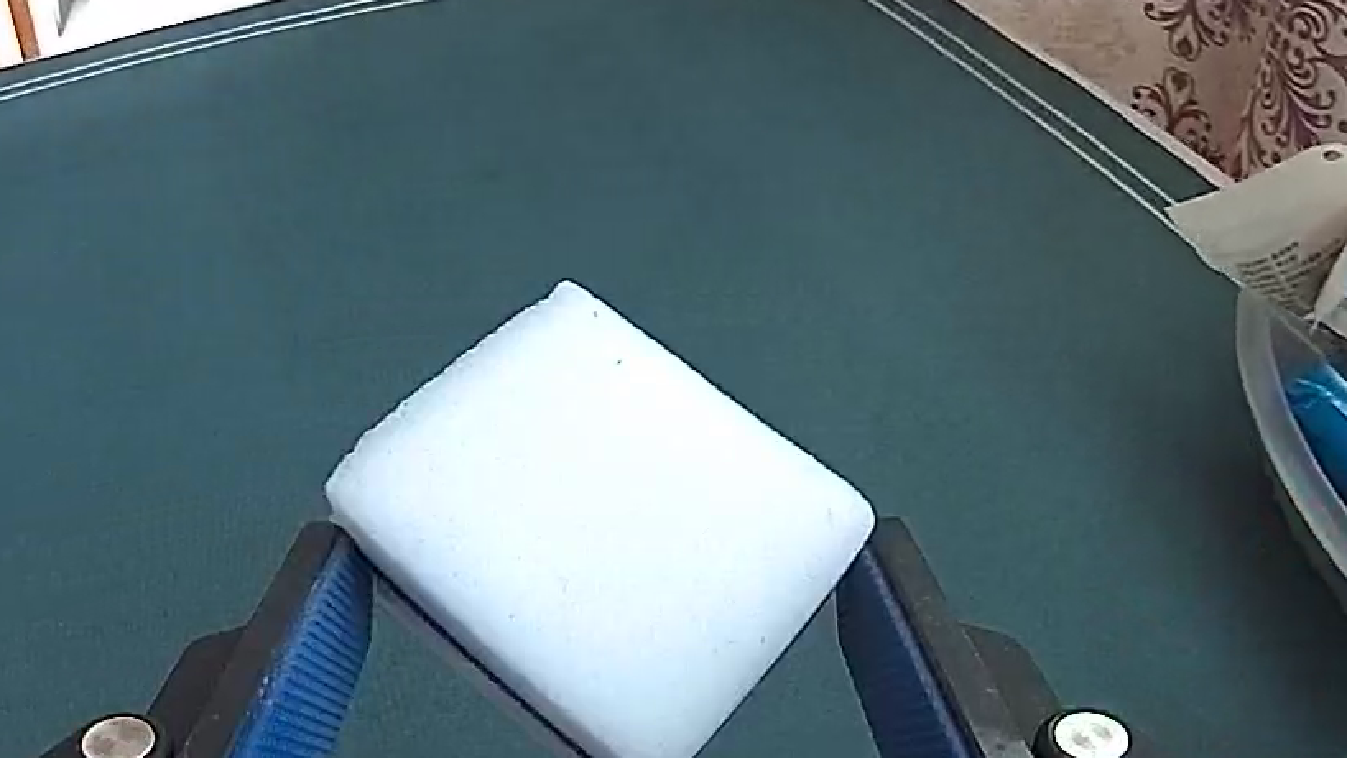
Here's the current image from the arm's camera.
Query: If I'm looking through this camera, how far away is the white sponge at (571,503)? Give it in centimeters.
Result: roughly 11.2cm
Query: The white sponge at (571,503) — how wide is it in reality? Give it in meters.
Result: roughly 0.051m
